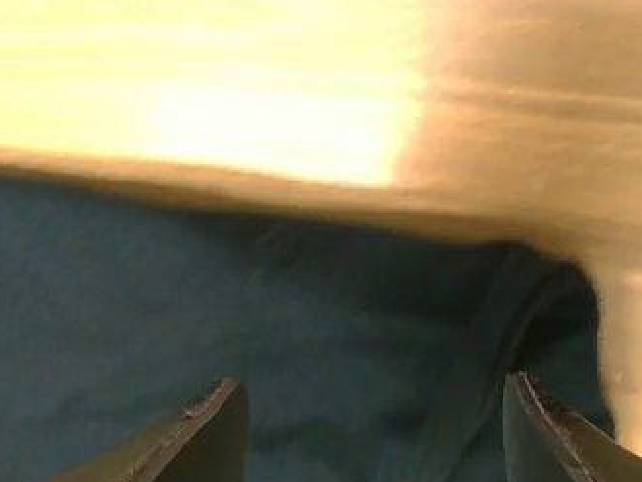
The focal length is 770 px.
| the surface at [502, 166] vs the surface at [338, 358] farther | the surface at [338, 358] |
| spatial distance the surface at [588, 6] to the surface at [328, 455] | 14.1 cm |
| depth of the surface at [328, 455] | 22.3 cm |
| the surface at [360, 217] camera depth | 19.0 cm |
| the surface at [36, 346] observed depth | 25.3 cm |
